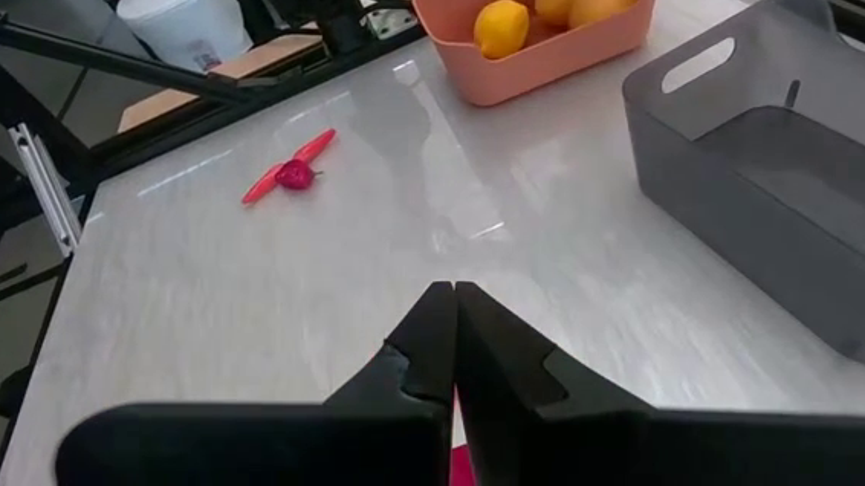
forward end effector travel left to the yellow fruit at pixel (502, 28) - 39.3cm
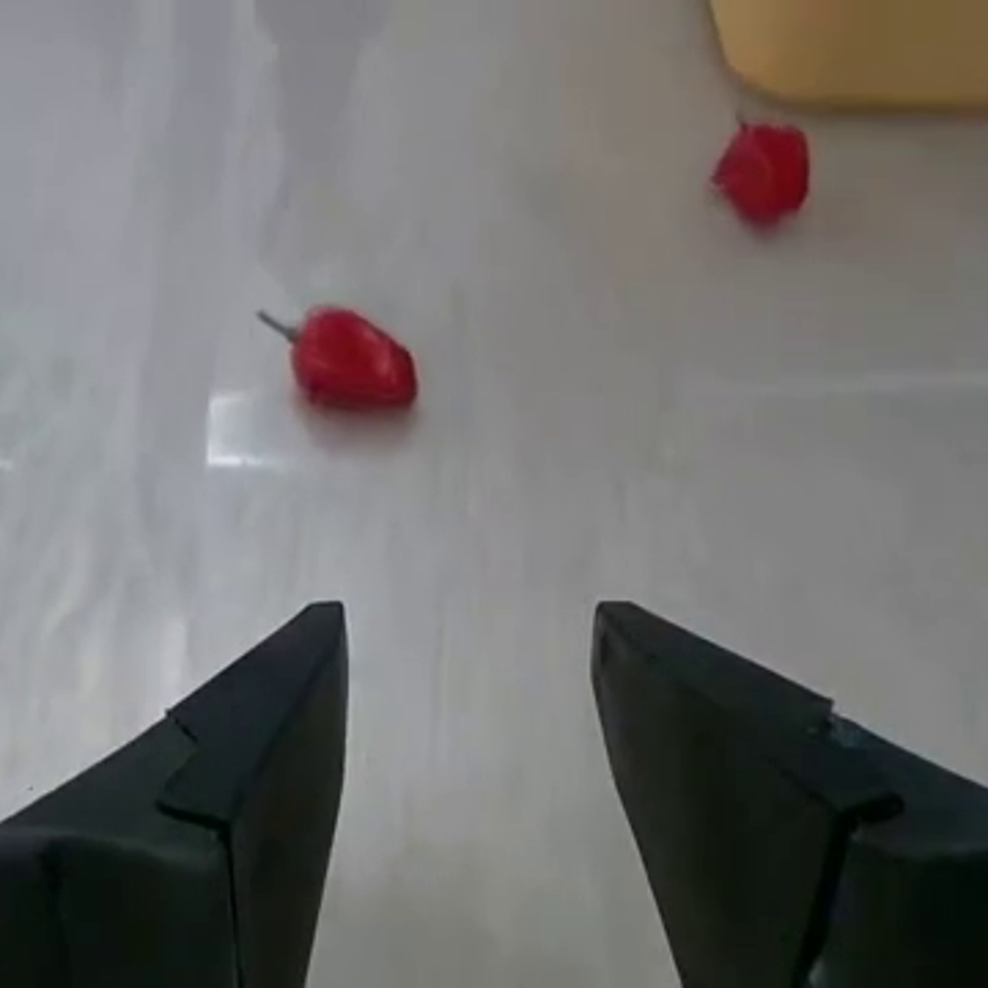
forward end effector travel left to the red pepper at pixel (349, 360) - 15.7cm
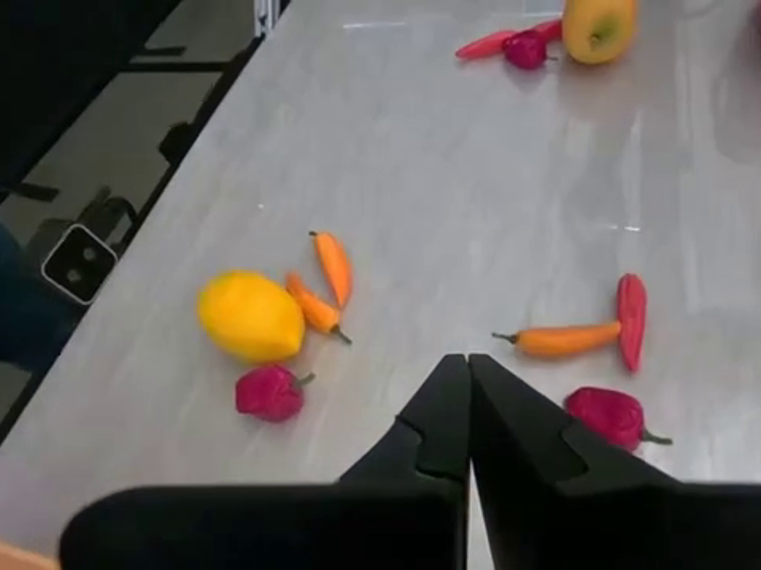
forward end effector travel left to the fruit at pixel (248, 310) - 15.6cm
